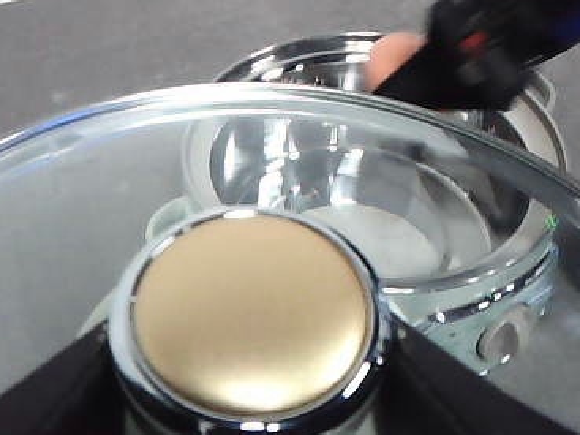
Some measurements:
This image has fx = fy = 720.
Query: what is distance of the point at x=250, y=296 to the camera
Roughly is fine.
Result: 0.10m
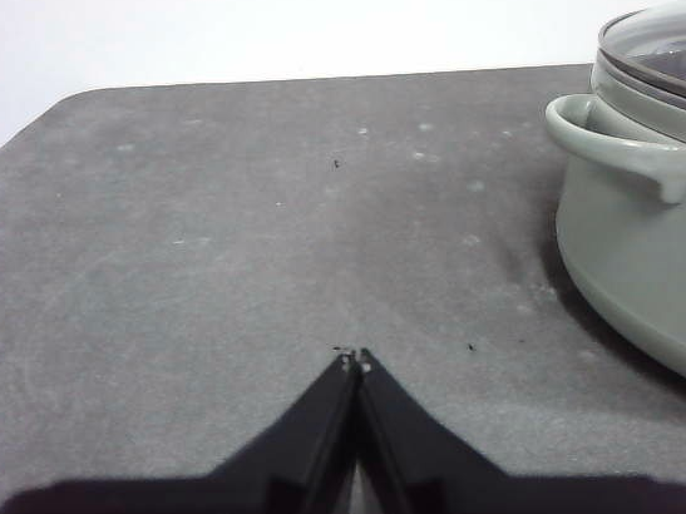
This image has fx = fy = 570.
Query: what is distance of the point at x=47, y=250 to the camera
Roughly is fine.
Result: 0.42m
